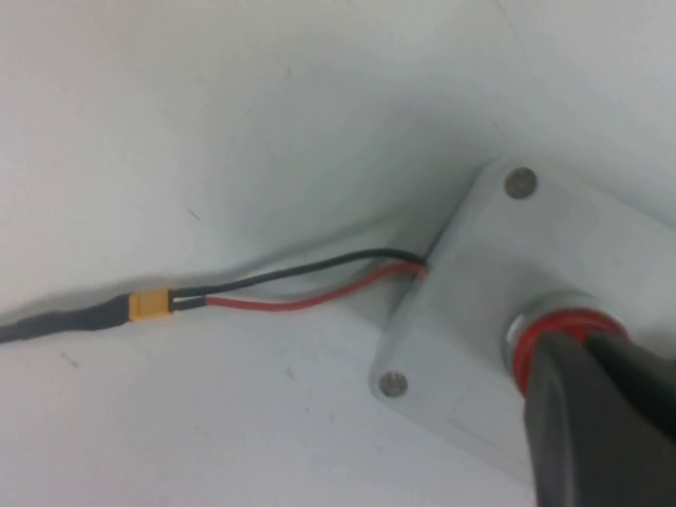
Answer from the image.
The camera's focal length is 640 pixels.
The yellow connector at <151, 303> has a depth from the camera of 24 centimetres.
